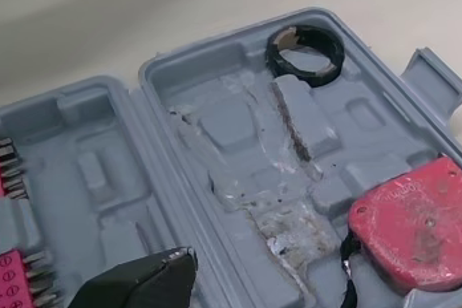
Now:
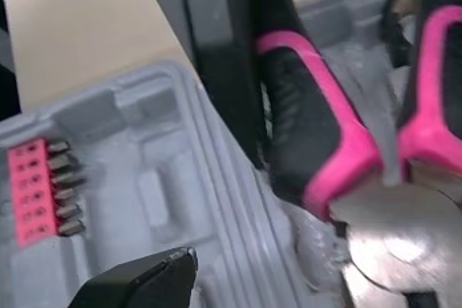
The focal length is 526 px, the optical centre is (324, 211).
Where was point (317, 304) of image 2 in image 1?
[233, 219]
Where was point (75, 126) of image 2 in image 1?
[16, 131]
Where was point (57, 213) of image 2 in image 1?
[4, 185]
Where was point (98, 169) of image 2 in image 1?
[38, 160]
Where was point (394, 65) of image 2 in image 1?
[277, 76]
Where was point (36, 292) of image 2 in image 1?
out of view
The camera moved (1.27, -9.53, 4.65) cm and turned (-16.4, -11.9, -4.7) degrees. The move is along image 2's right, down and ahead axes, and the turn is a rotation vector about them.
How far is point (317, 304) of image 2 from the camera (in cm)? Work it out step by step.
Same point in image 1: (233, 219)
Lens distortion: small
With the camera's turn undone = (233, 219) rotated by (16.4, 11.9, 4.7) degrees = (348, 62)
Shift in y = 62 − 304 = -242 px
Pixels from centre = 62 − 211 = -149 px
Depth = (focal length × move down − pixels from centre × move ahead) / shift = (526 × (-9.53) − (-149) × 4.65) / (-242) = (-5012.78 − (-692.85)) / (-242) = -4319.93 / (-242) = 17.9 cm
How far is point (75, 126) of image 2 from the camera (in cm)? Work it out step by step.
Same point in image 1: (16, 131)
Lens distortion: small
With the camera's turn undone = (16, 131) rotated by (16.4, 11.9, 4.7) degrees = (142, -40)
Shift in y = -40 − 126 = -166 px
Pixels from centre = -40 − 211 = -251 px
Depth = (focal length × move down − pixels from centre × move ahead) / shift = (526 × (-9.53) − (-251) × 4.65) / (-166) = (-5012.78 − (-1167.15)) / (-166) = -3845.63 / (-166) = 23.2 cm
